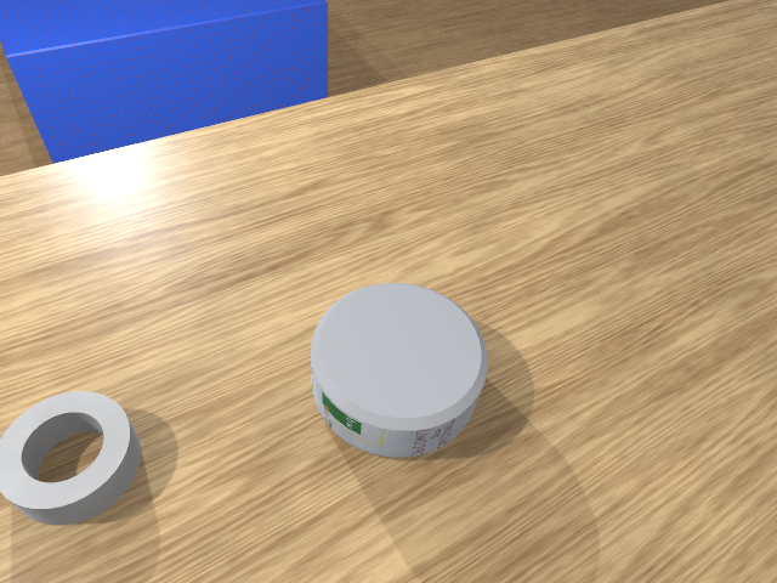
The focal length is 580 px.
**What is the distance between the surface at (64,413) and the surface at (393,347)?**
about 14.9 cm

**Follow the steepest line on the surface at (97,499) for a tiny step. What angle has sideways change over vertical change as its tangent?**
about 0°

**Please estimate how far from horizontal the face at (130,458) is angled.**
about 89°

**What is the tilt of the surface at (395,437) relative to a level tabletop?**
about 90°

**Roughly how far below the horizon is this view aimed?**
about 49°

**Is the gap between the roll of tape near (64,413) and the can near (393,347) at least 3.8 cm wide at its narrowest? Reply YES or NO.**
YES

